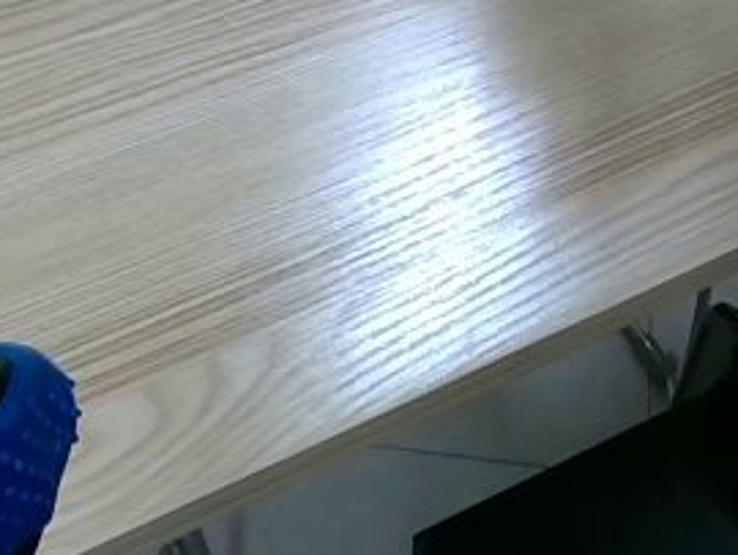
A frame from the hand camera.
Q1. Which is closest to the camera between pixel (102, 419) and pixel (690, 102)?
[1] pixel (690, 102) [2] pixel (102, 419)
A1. 2

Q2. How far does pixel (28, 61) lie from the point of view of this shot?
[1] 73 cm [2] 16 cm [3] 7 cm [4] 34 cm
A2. 4

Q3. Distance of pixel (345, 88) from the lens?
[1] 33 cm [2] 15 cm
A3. 1

